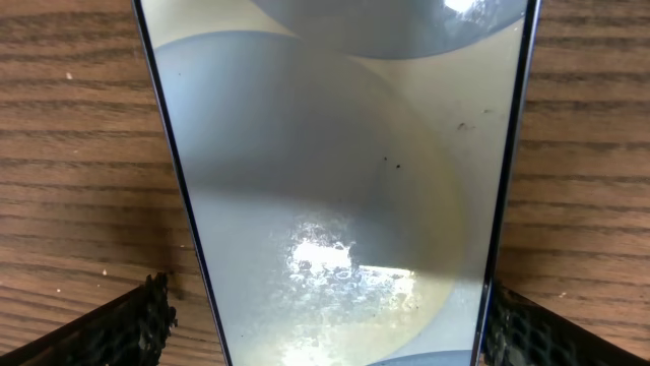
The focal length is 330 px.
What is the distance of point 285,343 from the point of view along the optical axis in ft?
0.337

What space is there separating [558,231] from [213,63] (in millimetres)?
94

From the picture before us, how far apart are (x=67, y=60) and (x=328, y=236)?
0.075m

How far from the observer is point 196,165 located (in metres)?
0.083

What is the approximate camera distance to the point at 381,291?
92 millimetres

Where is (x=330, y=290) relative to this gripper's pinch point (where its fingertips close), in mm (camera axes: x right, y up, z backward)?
(2, 4, 2)

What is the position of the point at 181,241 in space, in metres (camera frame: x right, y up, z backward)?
(-0.042, -0.017, -0.095)

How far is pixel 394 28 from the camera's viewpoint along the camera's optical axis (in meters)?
0.067

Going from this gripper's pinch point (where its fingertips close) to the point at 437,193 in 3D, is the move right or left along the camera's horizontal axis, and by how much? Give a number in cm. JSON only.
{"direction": "right", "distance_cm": 2.8}

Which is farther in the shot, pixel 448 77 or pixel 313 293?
pixel 313 293

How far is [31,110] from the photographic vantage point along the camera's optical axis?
8.2 centimetres

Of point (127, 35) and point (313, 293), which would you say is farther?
point (313, 293)

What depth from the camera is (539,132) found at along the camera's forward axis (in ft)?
0.246

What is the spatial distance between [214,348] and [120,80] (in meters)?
0.088

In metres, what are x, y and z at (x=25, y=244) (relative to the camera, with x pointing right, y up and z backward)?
(-0.091, -0.018, -0.099)

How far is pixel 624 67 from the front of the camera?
0.068 m

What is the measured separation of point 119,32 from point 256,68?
0.032 m

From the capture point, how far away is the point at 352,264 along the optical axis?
0.293 feet

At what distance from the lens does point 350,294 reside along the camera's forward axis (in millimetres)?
93

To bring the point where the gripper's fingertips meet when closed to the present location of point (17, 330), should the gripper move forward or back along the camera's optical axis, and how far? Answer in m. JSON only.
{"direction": "forward", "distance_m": 0.021}

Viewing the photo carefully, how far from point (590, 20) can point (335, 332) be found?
0.098 m

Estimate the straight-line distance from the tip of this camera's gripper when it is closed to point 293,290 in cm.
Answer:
0.9

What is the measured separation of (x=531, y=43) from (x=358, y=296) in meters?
0.074

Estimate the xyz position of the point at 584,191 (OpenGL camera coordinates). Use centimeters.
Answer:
(6.3, -0.2, -8.0)
